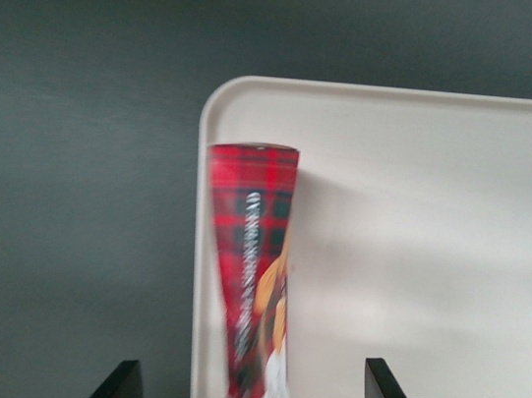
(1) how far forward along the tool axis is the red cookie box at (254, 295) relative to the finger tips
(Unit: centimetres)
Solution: 0.9
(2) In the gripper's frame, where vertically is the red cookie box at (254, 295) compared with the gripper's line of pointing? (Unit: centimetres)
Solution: 2.8 up
